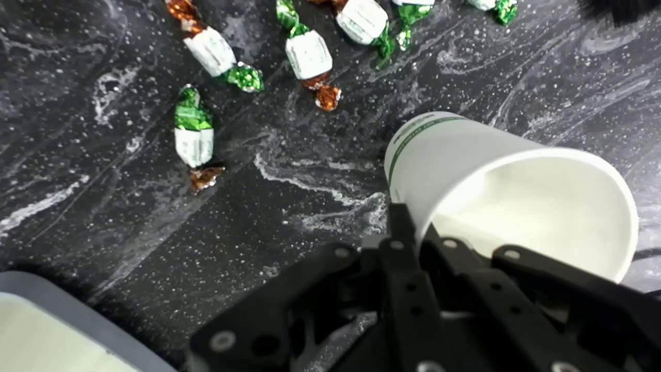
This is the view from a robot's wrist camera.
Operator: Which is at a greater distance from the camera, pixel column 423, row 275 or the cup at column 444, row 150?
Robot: cup at column 444, row 150
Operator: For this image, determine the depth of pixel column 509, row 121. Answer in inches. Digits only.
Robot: 9.5
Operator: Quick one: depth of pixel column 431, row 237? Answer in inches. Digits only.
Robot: 5.3
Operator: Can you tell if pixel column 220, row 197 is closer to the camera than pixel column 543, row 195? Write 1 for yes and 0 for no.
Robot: 0
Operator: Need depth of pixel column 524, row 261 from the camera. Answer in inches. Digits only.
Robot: 4.6
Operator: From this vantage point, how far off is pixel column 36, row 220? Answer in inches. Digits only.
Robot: 9.4
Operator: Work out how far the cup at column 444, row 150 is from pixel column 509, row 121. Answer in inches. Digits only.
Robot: 4.0
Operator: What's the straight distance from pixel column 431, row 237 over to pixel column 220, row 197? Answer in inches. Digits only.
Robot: 6.1
